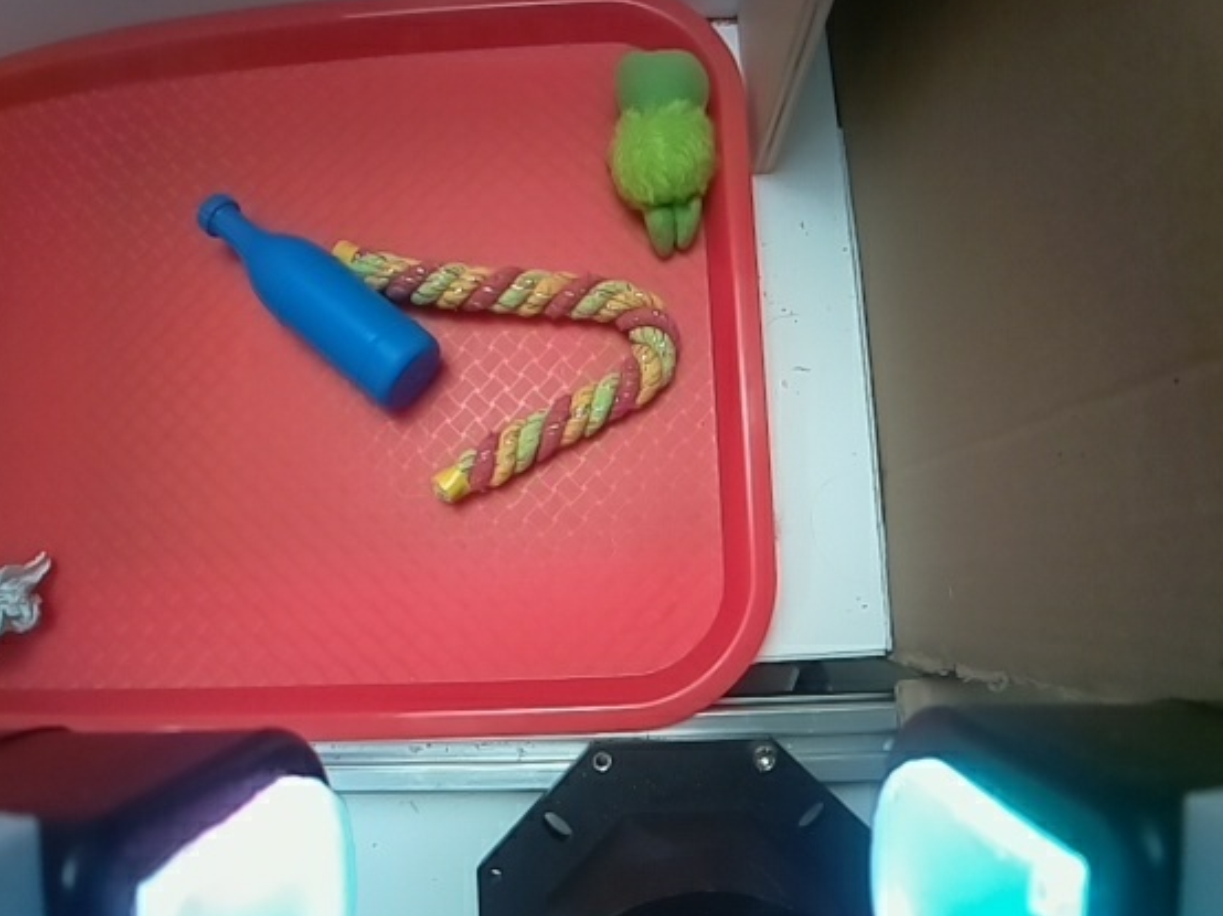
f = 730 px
Does the blue bottle near column 325, row 307 fit in 3 inches of space side to side? yes
